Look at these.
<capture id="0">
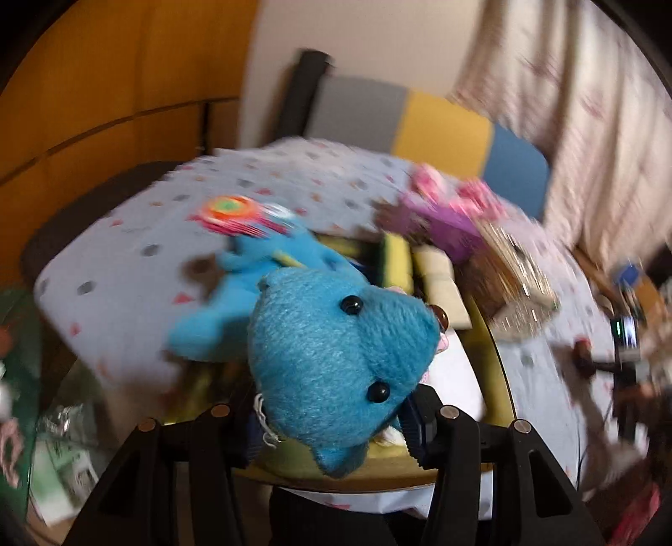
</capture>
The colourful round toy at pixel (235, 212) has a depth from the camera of twenty centimetres.
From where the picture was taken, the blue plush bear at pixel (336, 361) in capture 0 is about eight centimetres away.
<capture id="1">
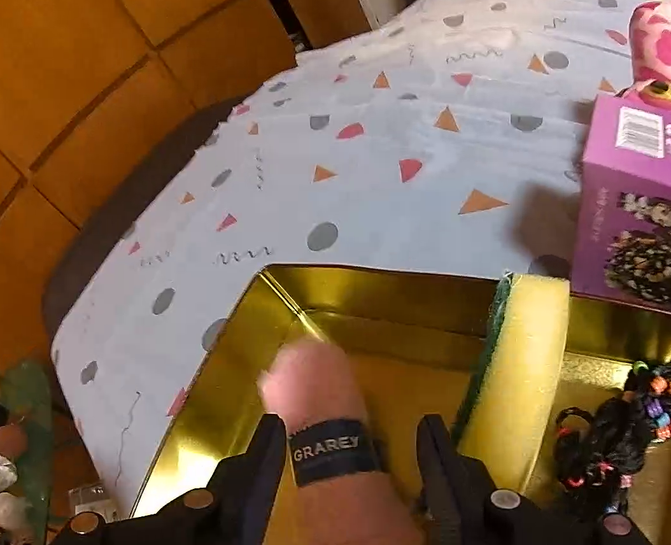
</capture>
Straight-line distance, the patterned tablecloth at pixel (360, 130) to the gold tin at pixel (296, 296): twenty-two centimetres.
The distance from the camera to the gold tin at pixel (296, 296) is twenty-six centimetres.
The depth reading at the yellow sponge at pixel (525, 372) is twelve centimetres.
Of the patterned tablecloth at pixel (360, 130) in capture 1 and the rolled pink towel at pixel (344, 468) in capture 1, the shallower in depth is the rolled pink towel.
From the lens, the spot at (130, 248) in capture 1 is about forty-eight centimetres away.
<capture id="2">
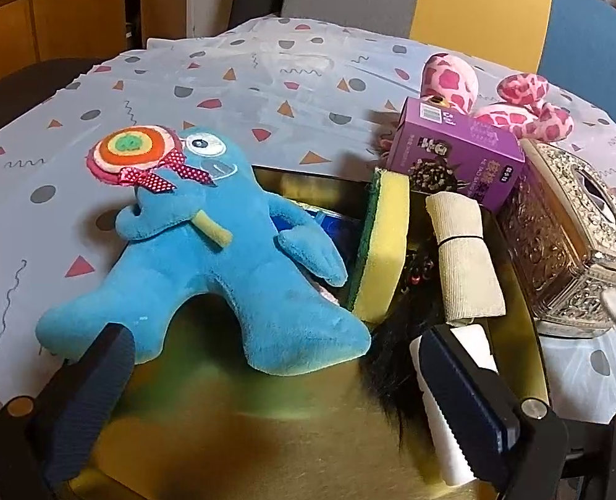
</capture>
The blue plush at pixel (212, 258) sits twenty centimetres from the camera.
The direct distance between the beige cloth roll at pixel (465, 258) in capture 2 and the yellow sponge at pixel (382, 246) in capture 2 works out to seven centimetres.
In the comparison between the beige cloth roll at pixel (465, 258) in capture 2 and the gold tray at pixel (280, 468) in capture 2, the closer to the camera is the gold tray.
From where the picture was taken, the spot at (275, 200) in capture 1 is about thirty-eight centimetres away.
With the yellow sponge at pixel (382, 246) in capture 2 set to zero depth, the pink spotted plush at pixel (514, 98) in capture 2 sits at sixteen centimetres.
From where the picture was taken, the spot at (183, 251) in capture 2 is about twenty centimetres away.
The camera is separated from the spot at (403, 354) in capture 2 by twenty-four centimetres.
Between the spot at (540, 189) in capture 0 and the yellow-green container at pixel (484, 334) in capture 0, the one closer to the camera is the yellow-green container at pixel (484, 334) in capture 0.
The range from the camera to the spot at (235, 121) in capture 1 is fifty-seven centimetres.
